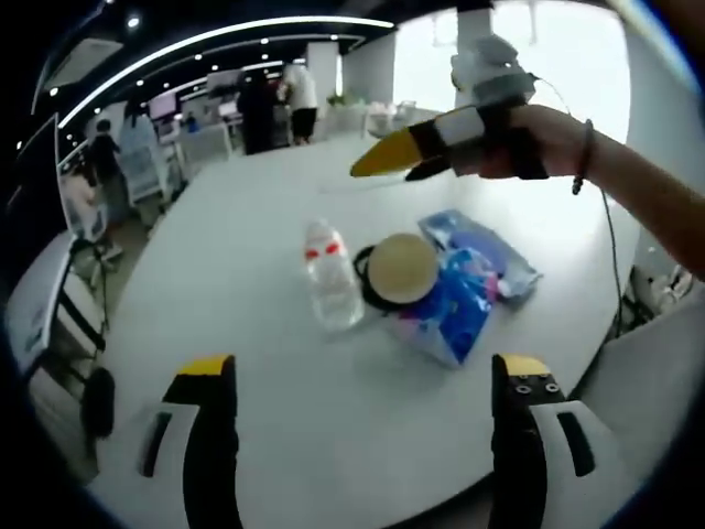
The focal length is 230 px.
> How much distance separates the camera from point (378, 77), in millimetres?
Approx. 3757 mm
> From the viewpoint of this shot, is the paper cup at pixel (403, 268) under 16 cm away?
No
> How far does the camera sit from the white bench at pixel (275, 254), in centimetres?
Approx. 34.1 cm
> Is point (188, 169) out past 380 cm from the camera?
No
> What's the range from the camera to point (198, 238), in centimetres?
Approx. 37.8 cm
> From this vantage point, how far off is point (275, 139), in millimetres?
Approx. 2327 mm
